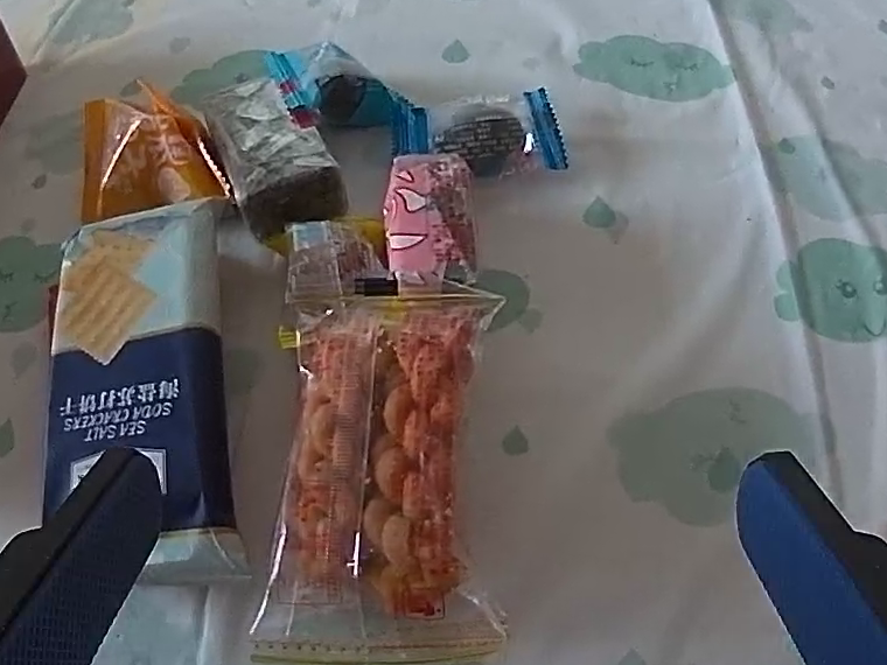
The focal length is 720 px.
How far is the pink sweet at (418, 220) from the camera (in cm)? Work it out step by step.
Physical size ~ 2.6 cm
Edge pixels: (385, 223), (472, 217)
Apparent size = sqrt((472 - 385)**2 + (223 - 217)**2) = 87 px
Depth = focal length * physical size / apparent size = 720 * 2.6 / 87 = 21.5 cm
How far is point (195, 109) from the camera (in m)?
0.294
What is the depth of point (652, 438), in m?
0.202
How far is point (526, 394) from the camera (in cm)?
21.2
